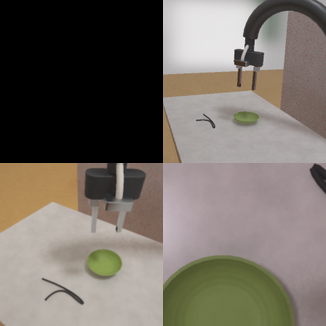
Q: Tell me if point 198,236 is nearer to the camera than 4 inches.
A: No
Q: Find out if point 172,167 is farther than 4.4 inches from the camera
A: Yes
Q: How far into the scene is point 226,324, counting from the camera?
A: 10.7 inches
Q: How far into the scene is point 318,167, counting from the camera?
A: 11.1 inches
